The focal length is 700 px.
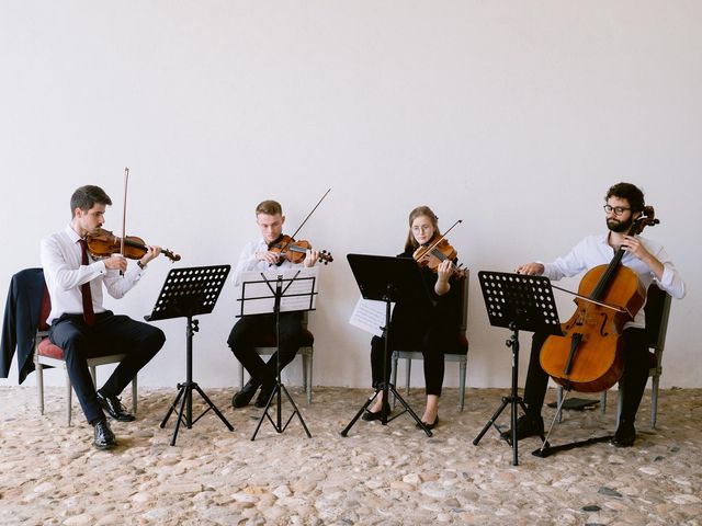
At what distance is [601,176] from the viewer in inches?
180

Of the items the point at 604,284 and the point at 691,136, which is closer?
the point at 604,284

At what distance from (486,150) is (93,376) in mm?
2770

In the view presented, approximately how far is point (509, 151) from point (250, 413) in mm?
2329

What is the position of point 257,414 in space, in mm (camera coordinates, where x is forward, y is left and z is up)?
(4062, 543, -879)

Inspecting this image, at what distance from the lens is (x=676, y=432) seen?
3799 mm

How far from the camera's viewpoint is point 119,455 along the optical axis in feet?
11.2

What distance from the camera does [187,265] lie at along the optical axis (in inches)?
183

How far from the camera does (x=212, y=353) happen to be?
15.5 ft

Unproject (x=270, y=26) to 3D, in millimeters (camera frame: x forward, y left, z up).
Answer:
(4520, 519, 1522)

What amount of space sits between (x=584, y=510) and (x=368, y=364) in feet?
7.02

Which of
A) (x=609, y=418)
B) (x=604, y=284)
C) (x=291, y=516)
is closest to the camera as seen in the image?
(x=291, y=516)

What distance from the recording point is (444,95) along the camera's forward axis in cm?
455

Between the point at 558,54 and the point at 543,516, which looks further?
the point at 558,54

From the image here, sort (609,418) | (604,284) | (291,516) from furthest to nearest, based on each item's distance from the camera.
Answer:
1. (609,418)
2. (604,284)
3. (291,516)

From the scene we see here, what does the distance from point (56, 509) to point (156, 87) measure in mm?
2766

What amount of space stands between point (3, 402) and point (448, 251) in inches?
112

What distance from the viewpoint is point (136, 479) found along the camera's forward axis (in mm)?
3084

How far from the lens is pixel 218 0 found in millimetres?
4496

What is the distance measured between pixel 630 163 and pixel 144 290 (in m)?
3.29

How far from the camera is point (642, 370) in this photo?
141 inches

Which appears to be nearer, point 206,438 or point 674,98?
point 206,438

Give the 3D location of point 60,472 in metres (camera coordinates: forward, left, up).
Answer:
(3.16, 1.31, -0.95)
